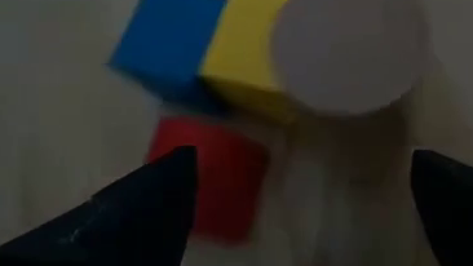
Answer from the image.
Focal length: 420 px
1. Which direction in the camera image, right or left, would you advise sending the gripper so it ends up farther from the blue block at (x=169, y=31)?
Right
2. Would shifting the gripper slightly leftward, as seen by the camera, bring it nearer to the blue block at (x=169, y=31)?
Yes
